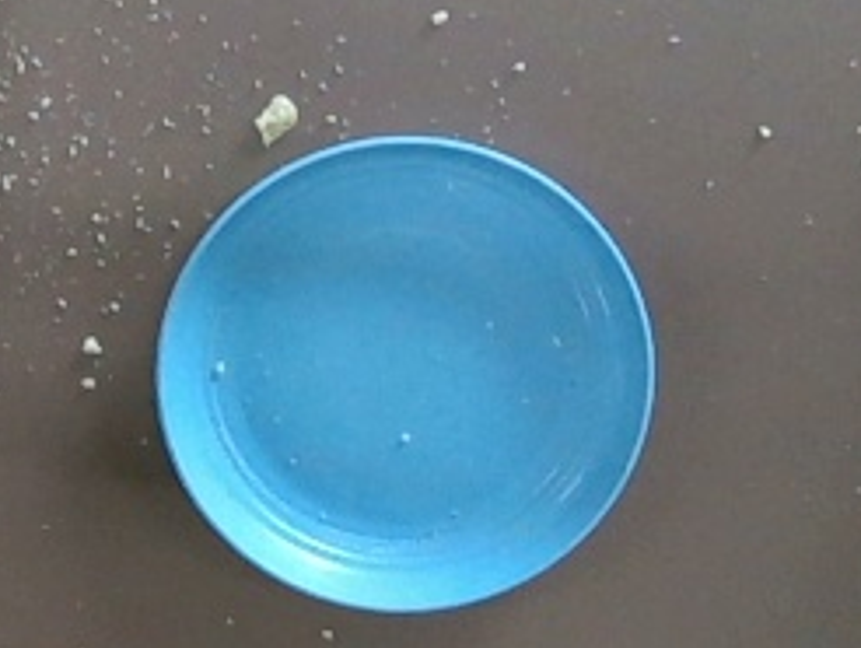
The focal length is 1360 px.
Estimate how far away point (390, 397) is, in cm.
56.2
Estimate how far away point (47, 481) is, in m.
0.584
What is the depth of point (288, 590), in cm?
59.1
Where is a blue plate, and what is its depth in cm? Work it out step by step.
Pixel: (411, 345)
Opposite edges: (159, 374), (652, 374)
Size in the image = 652 - 159 = 493 px
Actual size ~ 19.7 cm
Depth = focal length * actual size / size in the image = 1360 * 19.7 / 493 = 54.3 cm
